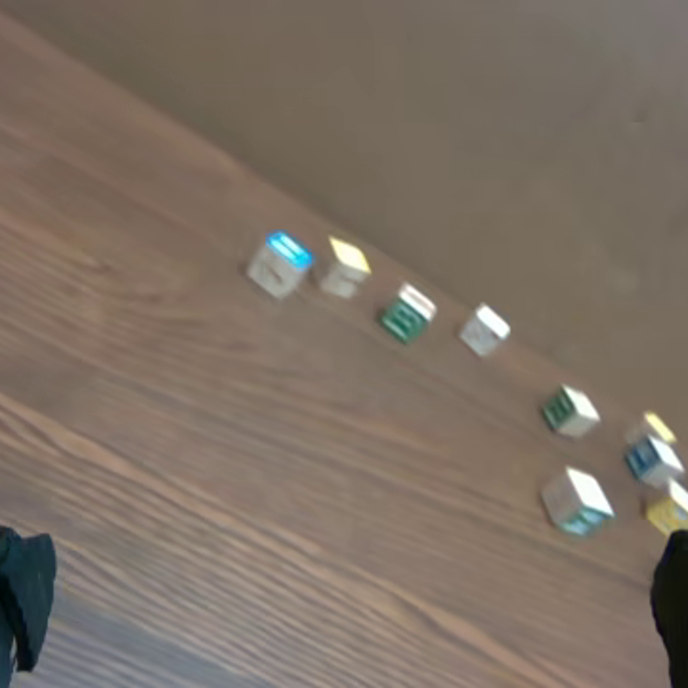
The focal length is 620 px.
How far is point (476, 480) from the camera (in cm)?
41.8
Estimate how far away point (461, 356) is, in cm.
54.3
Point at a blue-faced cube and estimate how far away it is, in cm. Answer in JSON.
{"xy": [281, 260], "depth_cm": 43.0}
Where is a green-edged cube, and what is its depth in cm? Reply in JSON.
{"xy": [409, 314], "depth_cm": 48.9}
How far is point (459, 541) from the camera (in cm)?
36.3
